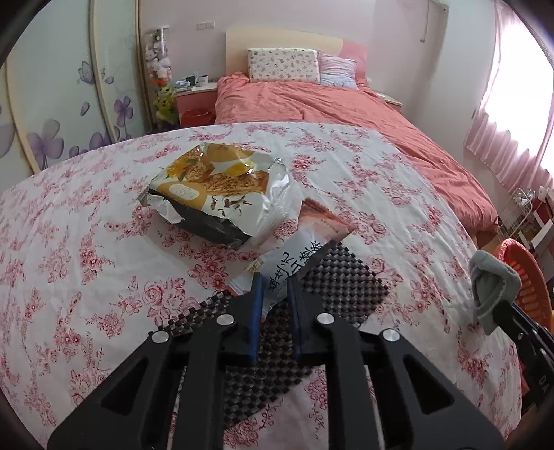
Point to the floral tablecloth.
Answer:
(87,260)

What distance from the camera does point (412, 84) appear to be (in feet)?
6.582

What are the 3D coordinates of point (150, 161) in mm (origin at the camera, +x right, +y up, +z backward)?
(-167, 86, -241)

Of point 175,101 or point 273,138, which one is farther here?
point 175,101

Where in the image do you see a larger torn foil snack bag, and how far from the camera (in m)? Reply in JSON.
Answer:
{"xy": [222, 187], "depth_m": 0.160}

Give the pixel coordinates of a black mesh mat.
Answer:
[346, 280]

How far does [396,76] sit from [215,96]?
2272 mm

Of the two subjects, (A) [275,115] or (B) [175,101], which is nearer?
(A) [275,115]

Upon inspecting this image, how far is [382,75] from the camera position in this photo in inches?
76.25

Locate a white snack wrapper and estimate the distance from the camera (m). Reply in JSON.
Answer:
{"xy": [294, 256], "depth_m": 0.116}

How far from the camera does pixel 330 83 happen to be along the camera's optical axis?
169.1 cm

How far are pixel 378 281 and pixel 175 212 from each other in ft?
0.560

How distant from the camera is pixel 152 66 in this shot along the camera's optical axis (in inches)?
52.58

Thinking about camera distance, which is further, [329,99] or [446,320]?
[329,99]

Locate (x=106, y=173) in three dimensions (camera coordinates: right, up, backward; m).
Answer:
(-0.241, 0.075, -0.226)

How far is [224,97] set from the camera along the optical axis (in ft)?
4.327

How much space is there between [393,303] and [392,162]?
227mm

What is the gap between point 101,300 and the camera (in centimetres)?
11.8

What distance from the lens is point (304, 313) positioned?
8.2cm

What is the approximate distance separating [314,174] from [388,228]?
10.0 cm

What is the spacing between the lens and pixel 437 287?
0.478ft
